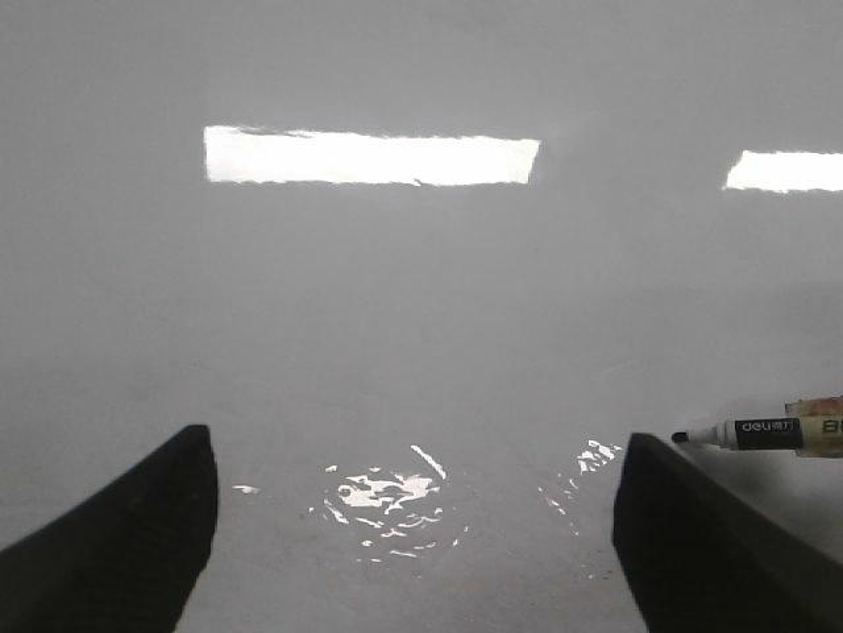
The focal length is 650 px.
Input: Would the marker remain out ahead of the end effector after it moves 0.058 m forward? Write 1 for yes and 0 for no.
Output: 1
Input: Does the marker lie on the left-hand or right-hand side of the gripper?
Output: Easy: right.
